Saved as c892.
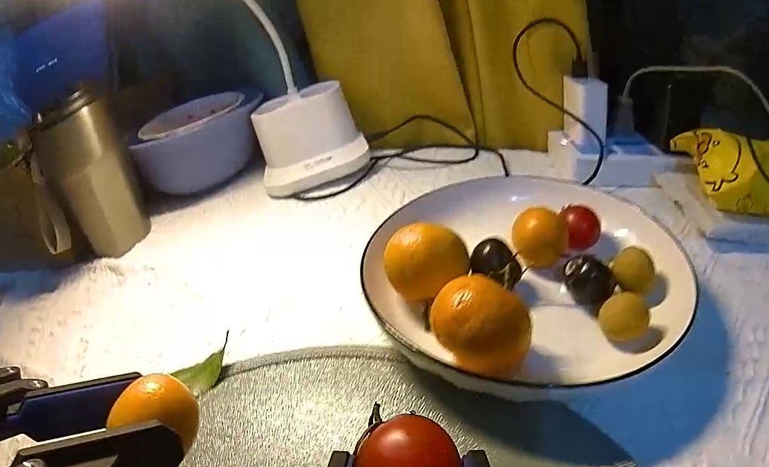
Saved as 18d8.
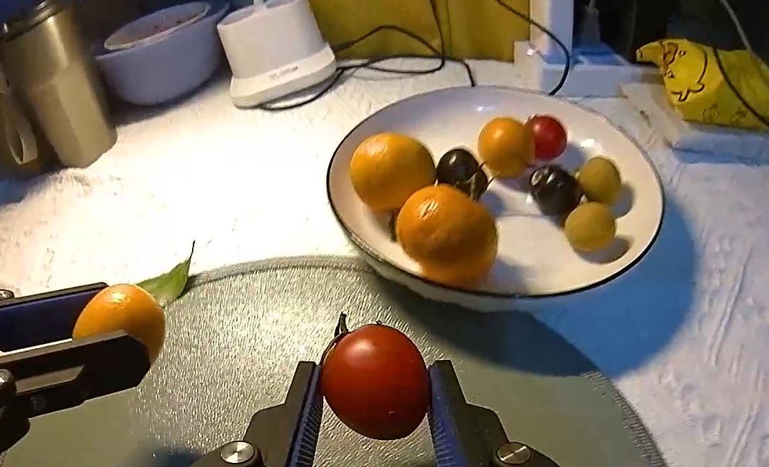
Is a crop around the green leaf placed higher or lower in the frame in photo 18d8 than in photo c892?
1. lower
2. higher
2.
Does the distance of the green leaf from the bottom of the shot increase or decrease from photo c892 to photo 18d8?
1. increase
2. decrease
1.
